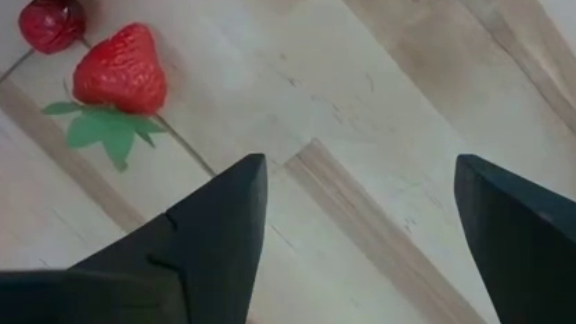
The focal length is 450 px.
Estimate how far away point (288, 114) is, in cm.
18.4
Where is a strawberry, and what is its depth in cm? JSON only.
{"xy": [117, 69], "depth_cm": 15.3}
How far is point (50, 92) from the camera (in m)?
0.18
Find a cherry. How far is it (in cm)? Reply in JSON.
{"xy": [53, 21], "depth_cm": 15.9}
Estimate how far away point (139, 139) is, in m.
0.18
